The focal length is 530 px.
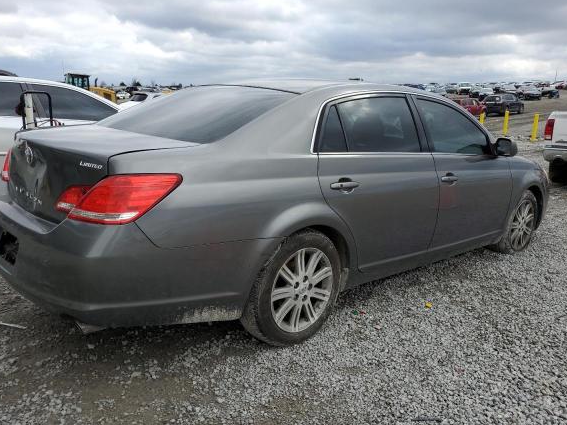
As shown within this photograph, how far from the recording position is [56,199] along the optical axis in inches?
102

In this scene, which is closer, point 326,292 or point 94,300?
point 94,300

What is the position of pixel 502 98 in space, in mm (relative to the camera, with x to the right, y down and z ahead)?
(13482, -7015, 32330)

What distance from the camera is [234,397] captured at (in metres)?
2.64

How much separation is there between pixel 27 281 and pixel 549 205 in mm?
7025

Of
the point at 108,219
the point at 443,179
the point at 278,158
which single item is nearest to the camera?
the point at 108,219

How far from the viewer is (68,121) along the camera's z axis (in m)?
6.72

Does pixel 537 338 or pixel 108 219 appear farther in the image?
pixel 537 338

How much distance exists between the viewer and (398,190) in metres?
3.49

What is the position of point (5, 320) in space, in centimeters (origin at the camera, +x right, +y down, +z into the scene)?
(-177, 69, 336)

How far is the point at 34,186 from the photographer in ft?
9.11

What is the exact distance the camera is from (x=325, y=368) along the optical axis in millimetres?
2918

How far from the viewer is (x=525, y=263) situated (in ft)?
15.8

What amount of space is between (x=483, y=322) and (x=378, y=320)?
721mm

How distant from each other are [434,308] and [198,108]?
7.06ft

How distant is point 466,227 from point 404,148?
0.99 metres

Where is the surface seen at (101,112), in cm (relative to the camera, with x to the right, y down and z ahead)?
(-245, -134, 713)

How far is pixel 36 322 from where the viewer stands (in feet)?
10.9

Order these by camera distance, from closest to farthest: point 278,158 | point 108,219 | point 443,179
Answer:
point 108,219
point 278,158
point 443,179

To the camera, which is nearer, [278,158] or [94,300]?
[94,300]

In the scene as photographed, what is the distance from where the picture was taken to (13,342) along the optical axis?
308 centimetres

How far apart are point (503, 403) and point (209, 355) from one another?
158cm

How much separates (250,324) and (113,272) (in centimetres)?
87
